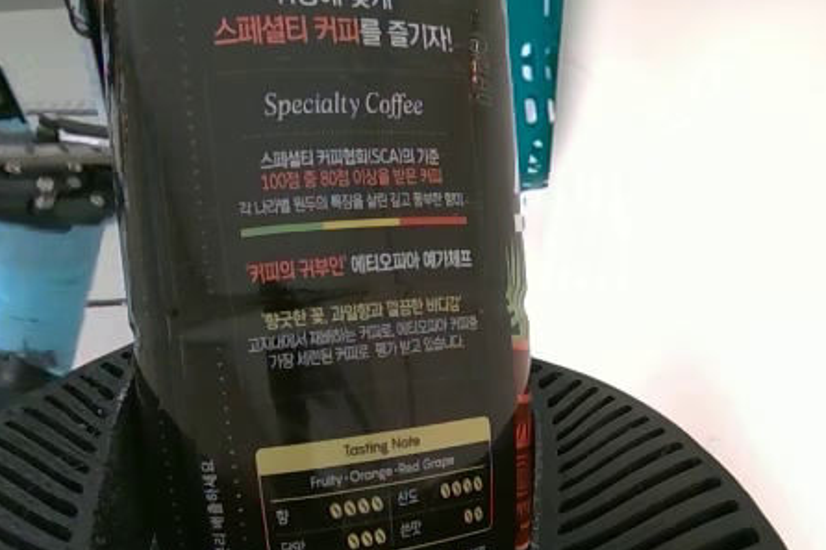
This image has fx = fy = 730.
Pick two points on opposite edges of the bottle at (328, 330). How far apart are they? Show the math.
Physical span ≈ 5.4 cm
Edge pixels: (134, 344), (526, 317)
Span in pixels = sqrt((526 - 134)^2 + (344 - 317)^2) = 393 px
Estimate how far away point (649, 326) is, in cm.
42.4
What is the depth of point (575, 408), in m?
0.106
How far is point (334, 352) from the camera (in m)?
0.091
